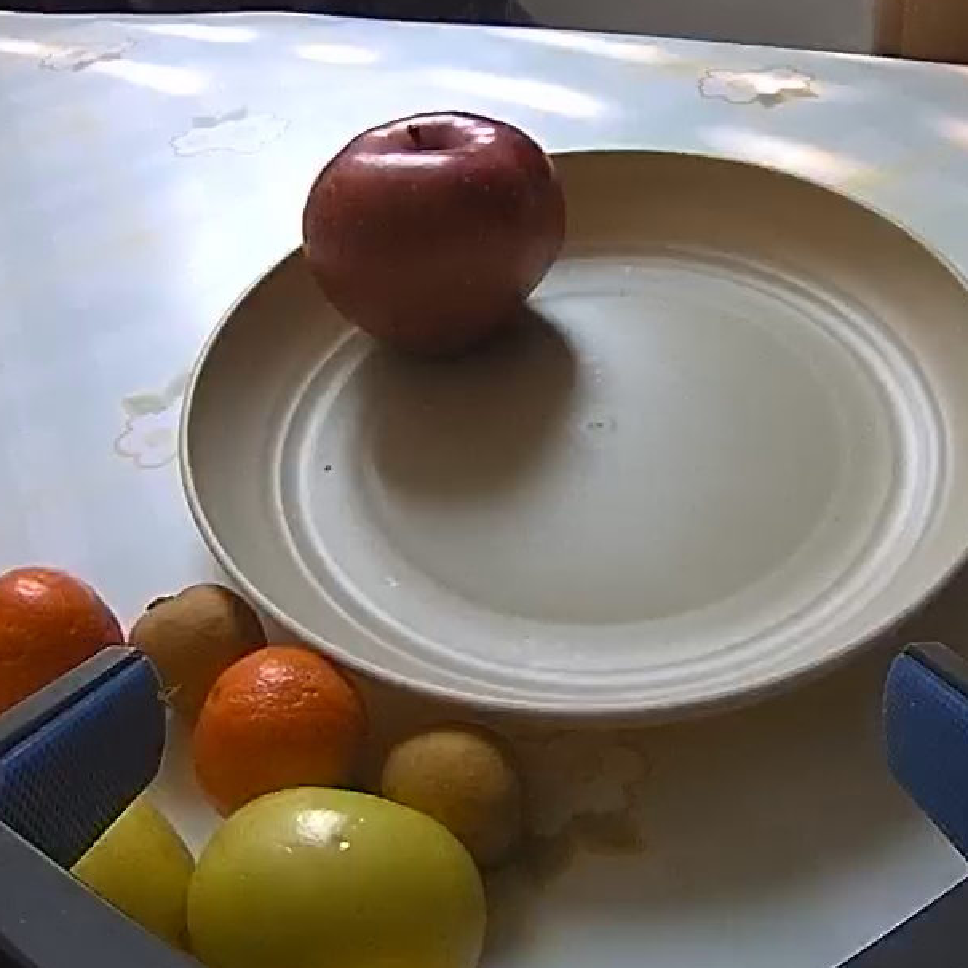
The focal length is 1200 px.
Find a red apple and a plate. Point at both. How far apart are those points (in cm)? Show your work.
Red apple: at (433, 224), depth: about 28.9 cm
Plate: at (743, 425), depth: about 29.4 cm
Gap across the image: about 9.1 cm
Depth gap = 29.4 - 28.9 = 0.5 cm
Distance = sqrt(gap across the image^2 + depth gap^2) = sqrt(9.1^2 + 0.5^2) = 9.1 cm
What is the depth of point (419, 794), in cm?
20.2
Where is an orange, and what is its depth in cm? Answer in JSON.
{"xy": [281, 722], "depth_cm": 20.5}
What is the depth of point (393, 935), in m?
0.168
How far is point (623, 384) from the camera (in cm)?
31.0
